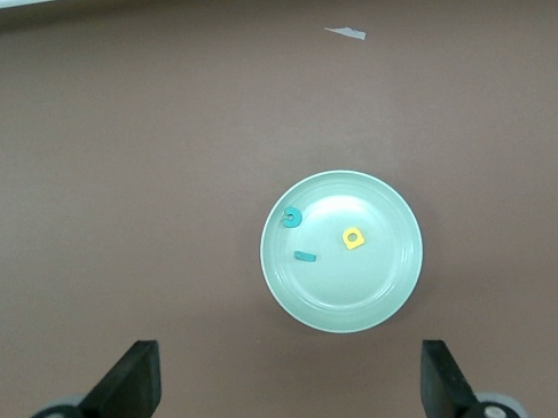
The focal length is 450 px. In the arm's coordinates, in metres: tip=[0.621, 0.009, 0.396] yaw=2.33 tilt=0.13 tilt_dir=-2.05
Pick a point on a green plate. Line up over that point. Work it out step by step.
Green plate: at (337, 289)
Spot straight below the gripper: (325, 241)
Error right in the picture ~ 0.014 m
Error up in the picture ~ -0.060 m
Picture right, in the arm's axes = (cos(yaw), sin(yaw)) = (cos(2.33), sin(2.33)) = (-0.688, 0.725)
Picture up, in the arm's axes = (-sin(yaw), cos(yaw)) = (-0.725, -0.688)
Move = error right * picture right + error up * picture up = 0.014 * (-0.688, 0.725) + (-0.060) * (-0.725, -0.688) = (0.034, 0.051) m
New position = tip + move = (0.621, 0.009) + (0.034, 0.051) = (0.655, 0.060) m
Length of the move = sqrt(0.034**2 + 0.051**2) = 0.061 m
Lined up already (within 0.02 m)? 0.061 >= 0.02, so no
